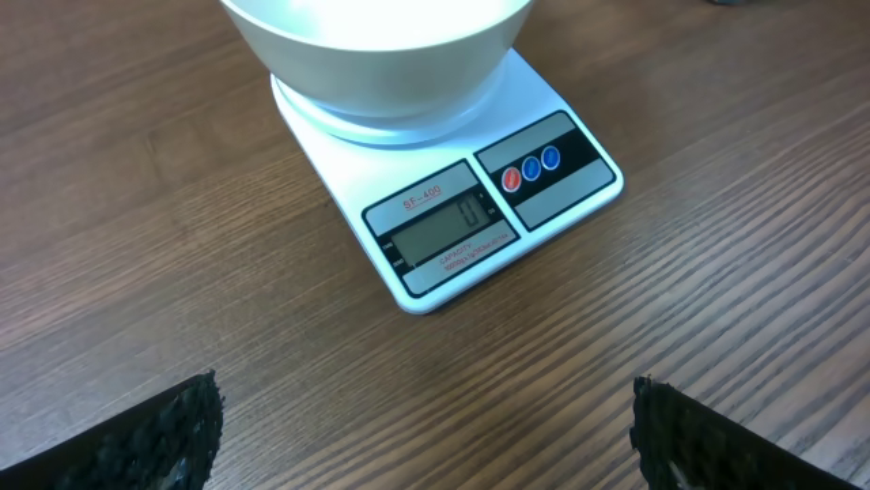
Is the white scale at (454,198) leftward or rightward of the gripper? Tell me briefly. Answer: Easy: right.
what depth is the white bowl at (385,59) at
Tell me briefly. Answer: Looks like 6.9 inches.
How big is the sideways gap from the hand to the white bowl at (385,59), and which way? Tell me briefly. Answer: Best guess: 0.8 inches to the left.
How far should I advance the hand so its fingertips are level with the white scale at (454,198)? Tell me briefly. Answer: About 6.2 inches.
